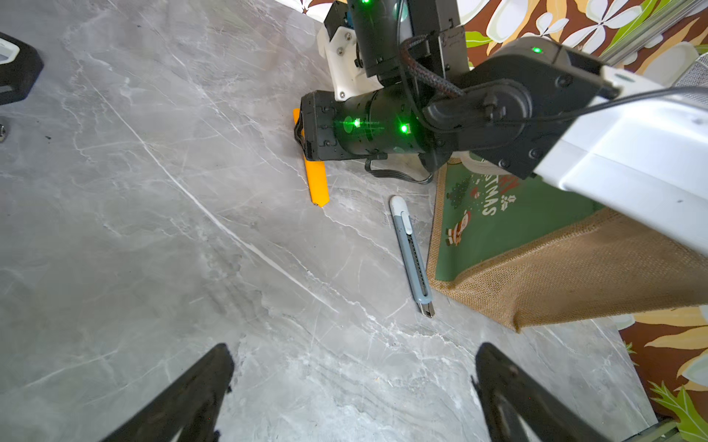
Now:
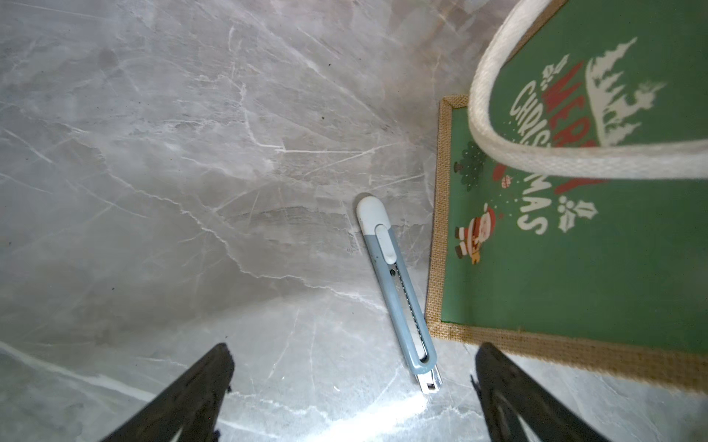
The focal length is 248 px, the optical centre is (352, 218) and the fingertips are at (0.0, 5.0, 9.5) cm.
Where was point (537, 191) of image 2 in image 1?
[492, 196]
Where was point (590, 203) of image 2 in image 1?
[513, 195]
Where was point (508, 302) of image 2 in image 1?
[477, 251]
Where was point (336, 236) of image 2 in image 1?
[377, 213]
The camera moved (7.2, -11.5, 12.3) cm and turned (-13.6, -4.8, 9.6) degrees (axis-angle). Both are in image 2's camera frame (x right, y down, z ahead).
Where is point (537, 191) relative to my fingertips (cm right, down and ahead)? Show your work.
In image 1: (492, 196)
Lens distortion: small
Corrected for the turn = (492, 196) rotated by (13.6, 4.8, -9.6) degrees = (520, 103)
Disparity in y = 103 − 191 = -88 px
Pixels from centre = 103 − 218 = -115 px
Depth = (focal length × move down − pixels from centre × move ahead) / disparity = (248 × (-11.5) − (-115) × 12.3) / (-88) = (-2852 − (-1414.5)) / (-88) = -1437.5 / (-88) = 16.3 cm
Right of the camera = (x − centre x) × depth / focal length = (537 − 352) × 16.3 / 248 = 12.2 cm
Down from the camera = (y − centre y) × depth / focal length = (191 − 218) × 16.3 / 248 = -1.8 cm
From the fingertips = (right, down, depth) − fingertips = (12.2, -1.8, 16.3) − (0.0, 5.0, 9.5) = (12.2, -6.8, 6.8) cm
Is that point where the fingertips would close? no
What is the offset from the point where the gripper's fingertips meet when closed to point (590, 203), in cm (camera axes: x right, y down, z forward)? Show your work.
In image 1: (513, 195)
Lens distortion: small
Corrected for the turn = (513, 195) rotated by (13.6, 4.8, -9.6) degrees = (545, 97)
Disparity in y = 97 − 203 = -106 px
Pixels from centre = 97 − 218 = -121 px
Depth = (focal length × move down − pixels from centre × move ahead) / disparity = (248 × (-11.5) − (-121) × 12.3) / (-106) = (-2852 − (-1488.3)) / (-106) = -1363.7 / (-106) = 12.9 cm
Right of the camera = (x − centre x) × depth / focal length = (590 − 352) × 12.9 / 248 = 12.4 cm
Down from the camera = (y − centre y) × depth / focal length = (203 − 218) × 12.9 / 248 = -0.8 cm
From the fingertips = (right, down, depth) − fingertips = (12.4, -0.8, 12.9) − (0.0, 5.0, 9.5) = (12.4, -5.8, 3.4) cm
Is that point where the fingertips would close? no
